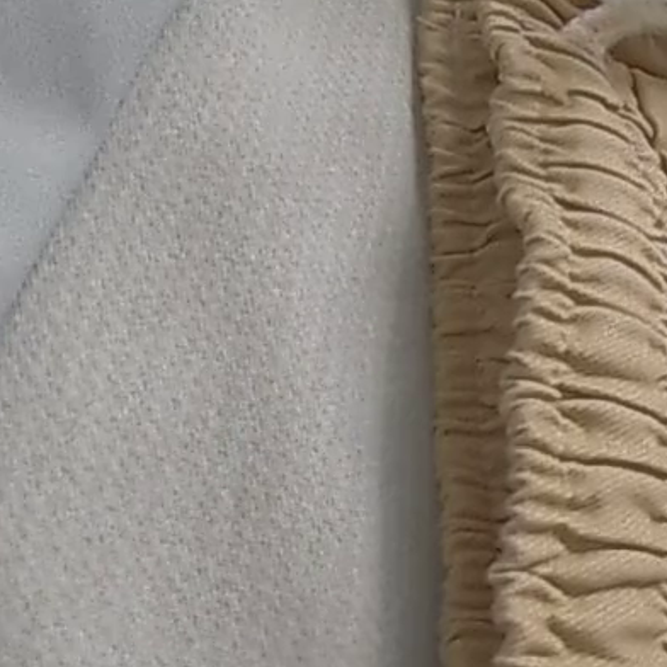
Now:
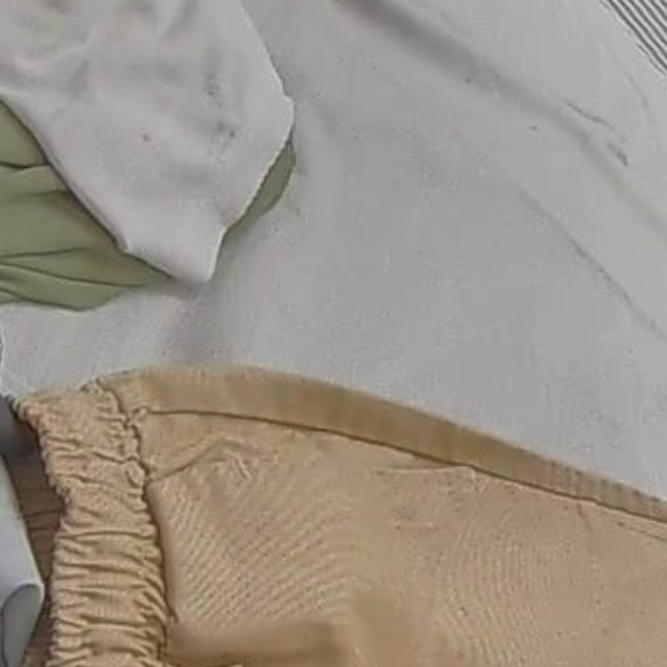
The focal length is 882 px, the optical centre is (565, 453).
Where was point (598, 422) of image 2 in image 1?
out of view
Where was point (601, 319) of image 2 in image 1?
out of view
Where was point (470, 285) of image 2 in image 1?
out of view
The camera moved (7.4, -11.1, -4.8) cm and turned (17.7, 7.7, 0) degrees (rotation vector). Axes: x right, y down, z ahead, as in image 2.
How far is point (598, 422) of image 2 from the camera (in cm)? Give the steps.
Match in image 1: out of view, so can't triangulate
Depth ≈ 47.4 cm
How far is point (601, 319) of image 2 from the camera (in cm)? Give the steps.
Match in image 1: out of view, so can't triangulate
Depth ≈ 53.8 cm
